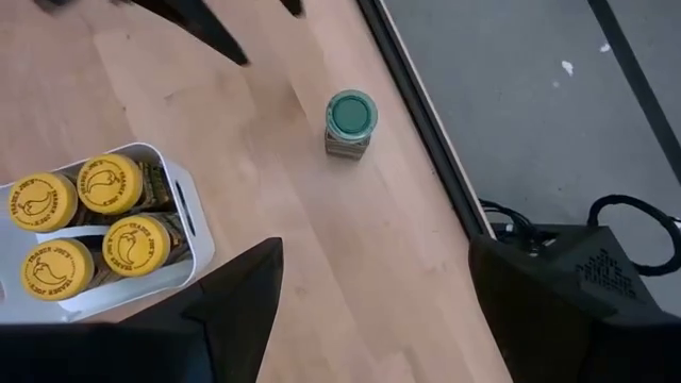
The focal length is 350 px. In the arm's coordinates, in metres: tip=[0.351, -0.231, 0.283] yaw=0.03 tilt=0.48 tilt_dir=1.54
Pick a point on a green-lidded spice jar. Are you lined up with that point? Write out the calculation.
Green-lidded spice jar: at (351, 110)
Where the gripper would land: (344, 240)
Offset right in the picture: about 0.002 m
Offset up in the picture: about 0.113 m
Picture right, in the arm's axes = (cos(yaw), sin(yaw)) = (cos(0.03), sin(0.03)) = (1.000, 0.030)
Picture up, in the arm's axes = (-sin(yaw), cos(yaw)) = (-0.030, 1.000)
Move = offset right * picture right + offset up * picture up = 0.002 * (1.000, 0.030) + 0.113 * (-0.030, 1.000) = (-0.001, 0.113) m
Goal = tip + move = (0.351, -0.231) + (-0.001, 0.113) = (0.350, -0.118) m
Distance to move = sqrt((-0.001)^2 + 0.113^2) = 0.113 m
Lined up (within 0.02 m)? 0.113 >= 0.02, so no
